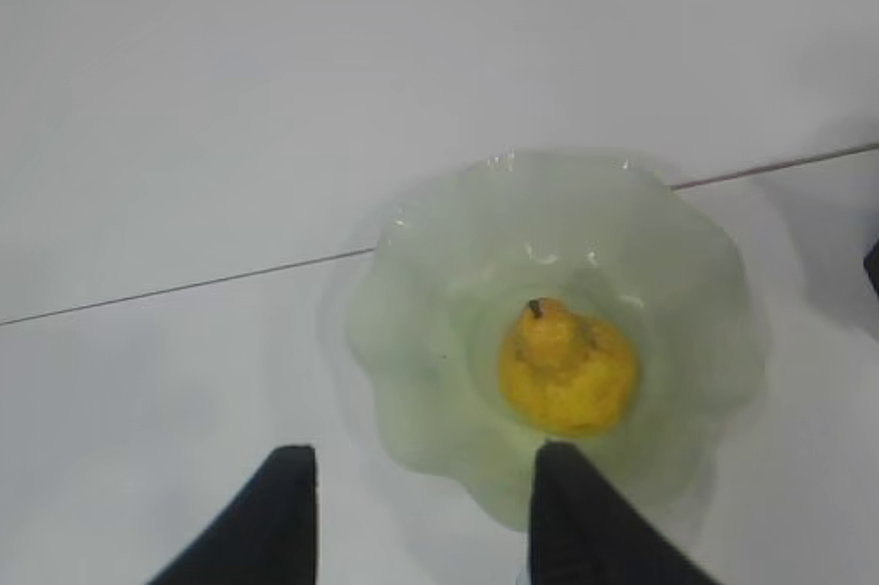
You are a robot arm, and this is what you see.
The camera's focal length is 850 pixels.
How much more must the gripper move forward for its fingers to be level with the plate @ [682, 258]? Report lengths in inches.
14.0 in

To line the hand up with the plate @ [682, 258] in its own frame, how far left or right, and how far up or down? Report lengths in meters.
right 0.152 m, then down 0.089 m

